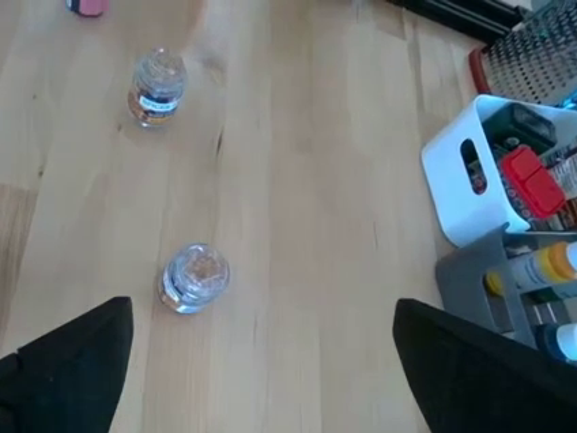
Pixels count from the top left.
Work out how far the small jar seen at (161, 70) is from the camera's viewpoint. Measure in inches.
=> 13.0 inches.
Determine the physical width of the small jar seen at (161, 70). Measure in inches.
=> 1.6 inches.
Please estimate the real-world length of the small jar seen at (161, 70), taking its longest visible dimension. Measure in inches.
=> 2.5 inches.
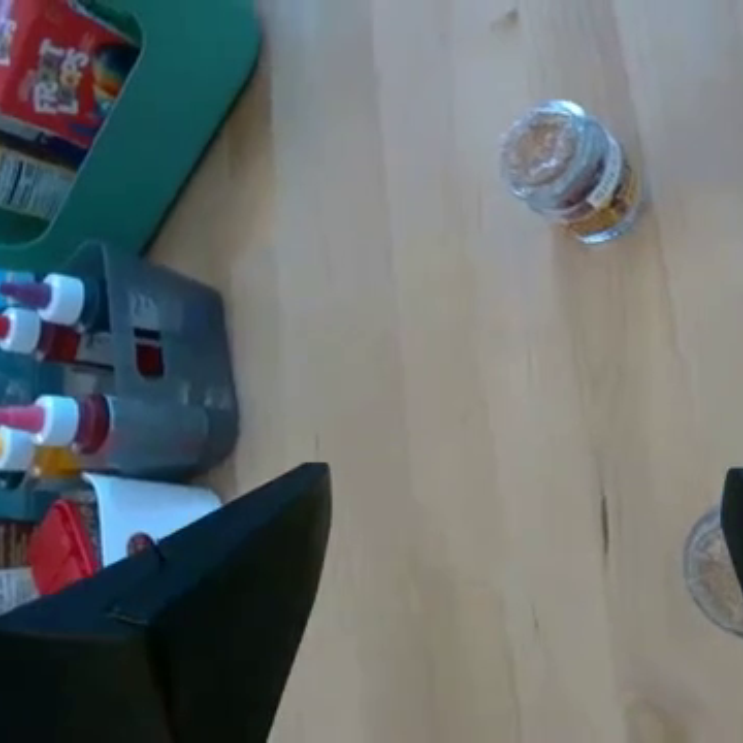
Work out how far the small jar seen at (568, 174) is from the camera's viewpoint. Measure in inches.
=> 9.5 inches.
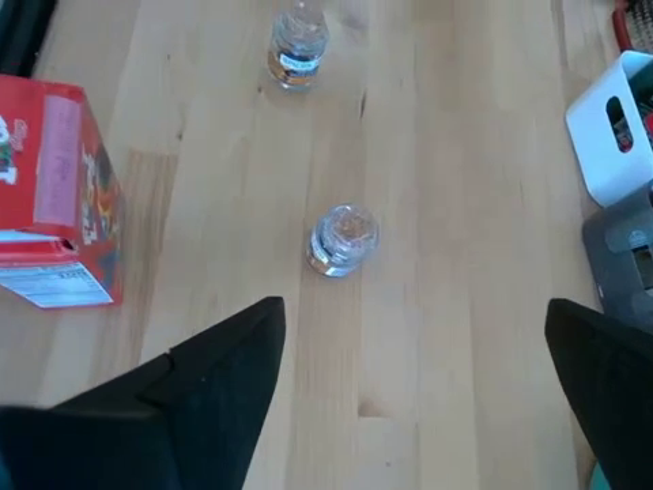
Work out how far the red cereal box is from the camera's viewpoint. Measure in inches.
=> 6.3 inches.
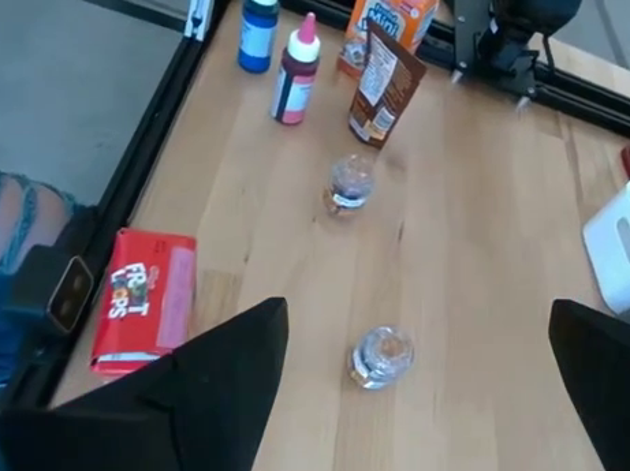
Work out how far the brown packet is from the camera's viewpoint. Measure in inches.
=> 16.5 inches.
